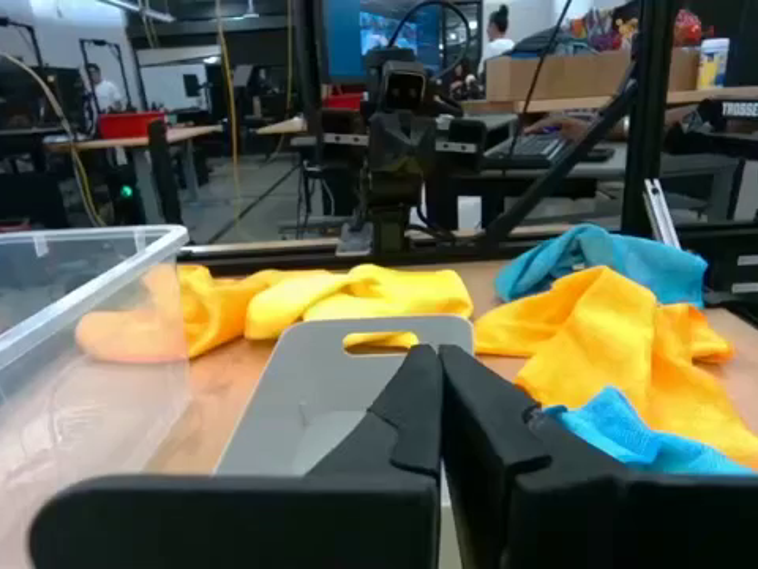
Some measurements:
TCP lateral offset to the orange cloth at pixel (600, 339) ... Right: 0.16 metres
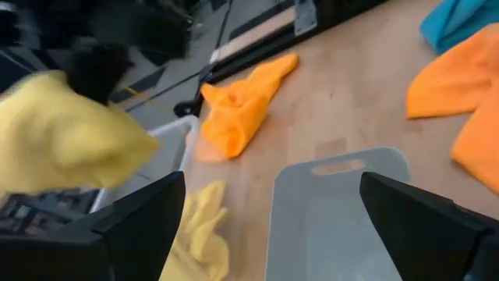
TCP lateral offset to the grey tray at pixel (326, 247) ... Right: 0.08 metres
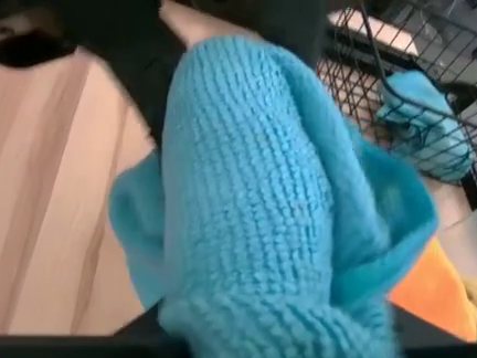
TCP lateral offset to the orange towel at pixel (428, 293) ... Right: 0.12 metres
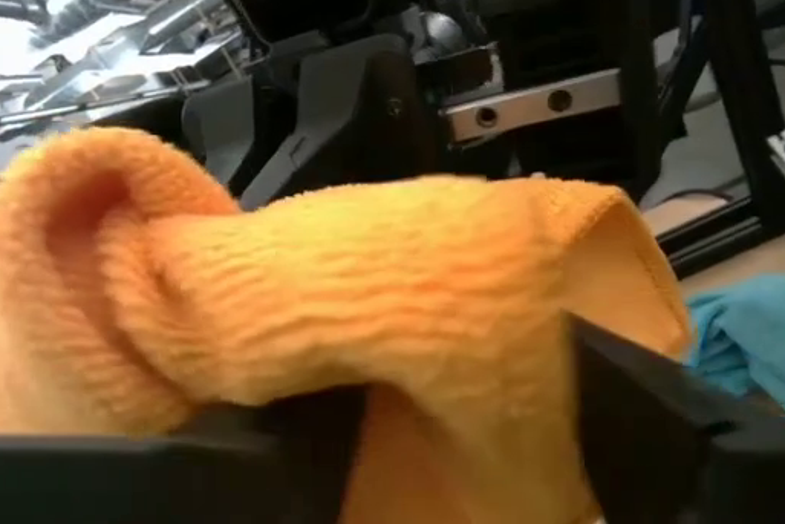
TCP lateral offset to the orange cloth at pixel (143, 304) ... Left: 0.05 metres
